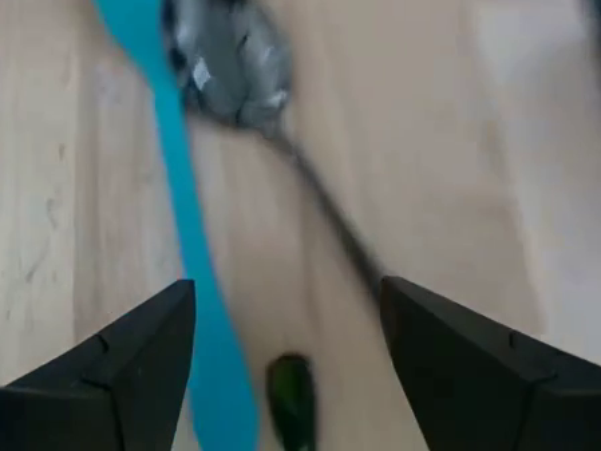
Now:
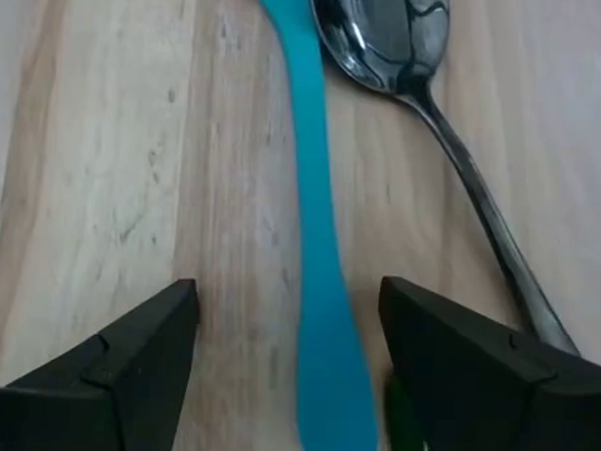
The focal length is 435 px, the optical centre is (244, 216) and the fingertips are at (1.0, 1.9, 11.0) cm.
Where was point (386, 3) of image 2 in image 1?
[223, 53]
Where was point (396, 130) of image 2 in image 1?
[257, 158]
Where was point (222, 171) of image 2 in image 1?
[111, 209]
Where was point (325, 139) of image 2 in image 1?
[195, 173]
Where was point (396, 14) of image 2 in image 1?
[234, 61]
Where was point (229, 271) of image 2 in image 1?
[123, 294]
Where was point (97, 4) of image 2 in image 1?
out of view
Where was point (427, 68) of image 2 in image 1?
[275, 104]
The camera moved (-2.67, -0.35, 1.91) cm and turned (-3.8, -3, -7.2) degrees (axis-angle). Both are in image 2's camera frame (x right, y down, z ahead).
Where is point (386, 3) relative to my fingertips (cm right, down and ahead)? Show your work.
Match in image 1: (223, 53)
Lens distortion: small
Corrected for the turn = (223, 53) rotated by (3.8, 3, 7.2) degrees = (268, 19)
Disparity in x = 268 - 386 = -118 px
Pixels from centre = 268 - 244 = 24 px
Depth = (focal length × move right - pixels from centre × move ahead) / disparity = (435 × (-2.67) - 24 × 1.91) / (-118) = (-1161.45 - 45.84) / (-118) = -1207.29 / (-118) = 10.2 cm
Right of the camera = (x - centre x) × depth / focal length = (386 - 244) × 10.2 / 435 = 3.3 cm
Down from the camera = (y - centre y) × depth / focal length = (3 - 216) × 10.2 / 435 = -5.0 cm
From the fingertips = (right, down, depth) - fingertips = (3.3, -5.0, 10.2) - (1.0, 1.9, 11.0) = (2.3, -6.9, -0.8) cm
Is that point where the fingertips would close? no
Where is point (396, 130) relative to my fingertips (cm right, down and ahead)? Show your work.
Match in image 1: (257, 158)
Lens distortion: small
Corrected for the turn = (257, 158) rotated by (3.8, 3, 7.2) degrees = (289, 132)
Disparity in x = 289 - 396 = -107 px
Pixels from centre = 289 - 244 = 45 px
Depth = (focal length × move right - pixels from centre × move ahead) / disparity = (435 × (-2.67) - 45 × 1.91) / (-107) = (-1161.45 - 85.95) / (-107) = -1247.4 / (-107) = 11.7 cm
Right of the camera = (x - centre x) × depth / focal length = (396 - 244) × 11.7 / 435 = 4.1 cm
Down from the camera = (y - centre y) × depth / focal length = (130 - 216) × 11.7 / 435 = -2.3 cm
From the fingertips = (right, down, depth) - fingertips = (4.1, -2.3, 11.7) - (1.0, 1.9, 11.0) = (3.1, -4.2, 0.7) cm
Is that point where the fingertips would close? no
